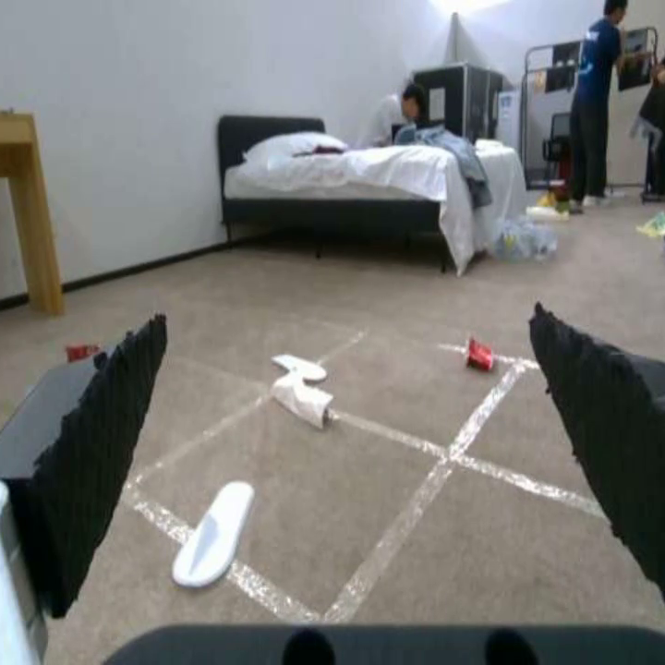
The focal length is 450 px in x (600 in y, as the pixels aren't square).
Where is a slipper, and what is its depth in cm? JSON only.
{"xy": [204, 557], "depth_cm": 86.1}
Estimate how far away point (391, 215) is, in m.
2.87
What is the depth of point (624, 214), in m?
4.17
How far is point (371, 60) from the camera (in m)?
5.44
